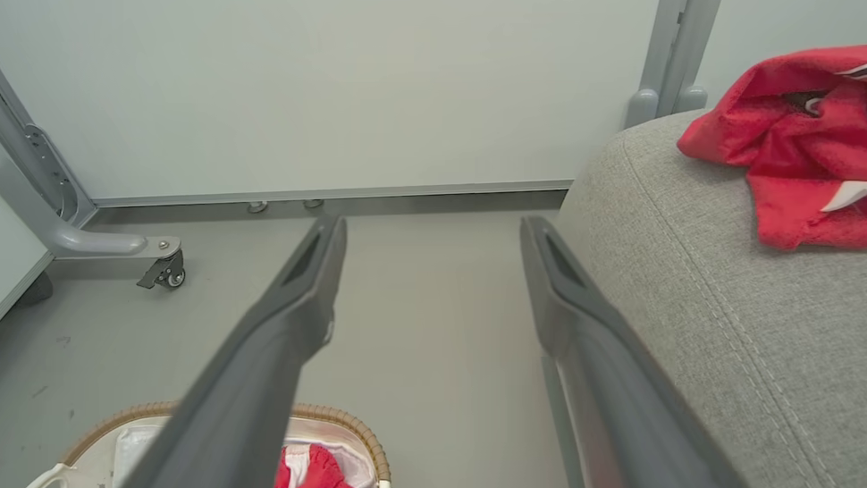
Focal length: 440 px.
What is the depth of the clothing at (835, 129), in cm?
23.9
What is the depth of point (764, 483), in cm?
18.4
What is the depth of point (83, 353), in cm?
63.8
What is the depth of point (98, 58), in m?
0.631
